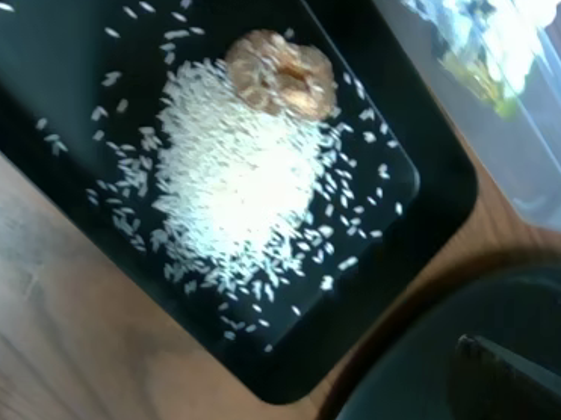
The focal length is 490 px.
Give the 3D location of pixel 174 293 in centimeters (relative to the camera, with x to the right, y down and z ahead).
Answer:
(-6.2, 4.8, 28.1)

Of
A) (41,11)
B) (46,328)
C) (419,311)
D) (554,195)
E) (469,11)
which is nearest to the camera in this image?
(41,11)

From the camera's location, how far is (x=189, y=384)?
30.1 centimetres

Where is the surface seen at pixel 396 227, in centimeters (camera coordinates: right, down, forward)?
(7.6, 1.1, 34.2)

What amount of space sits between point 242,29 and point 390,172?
5.38 inches

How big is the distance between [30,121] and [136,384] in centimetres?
16.2

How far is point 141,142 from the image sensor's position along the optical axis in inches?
10.05

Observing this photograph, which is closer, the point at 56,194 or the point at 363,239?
the point at 56,194

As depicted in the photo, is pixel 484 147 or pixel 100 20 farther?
pixel 484 147

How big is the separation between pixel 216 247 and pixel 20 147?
0.121m

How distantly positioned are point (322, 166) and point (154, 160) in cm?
10.5

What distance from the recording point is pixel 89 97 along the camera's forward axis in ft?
0.784

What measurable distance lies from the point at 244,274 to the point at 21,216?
0.429 feet

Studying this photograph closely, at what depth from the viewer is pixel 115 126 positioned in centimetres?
24.7

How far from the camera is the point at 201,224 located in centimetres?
27.9

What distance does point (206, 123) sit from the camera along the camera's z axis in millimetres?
265

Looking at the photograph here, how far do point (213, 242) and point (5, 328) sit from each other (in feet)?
0.399

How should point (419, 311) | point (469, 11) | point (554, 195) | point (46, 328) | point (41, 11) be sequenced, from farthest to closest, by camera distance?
1. point (419, 311)
2. point (554, 195)
3. point (469, 11)
4. point (46, 328)
5. point (41, 11)

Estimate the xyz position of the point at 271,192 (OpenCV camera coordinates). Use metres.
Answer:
(-0.006, -0.010, 0.293)

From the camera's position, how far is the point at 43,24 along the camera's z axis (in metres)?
0.222

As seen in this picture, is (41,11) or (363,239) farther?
(363,239)

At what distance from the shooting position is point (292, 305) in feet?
1.054

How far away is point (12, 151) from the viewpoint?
0.225 m
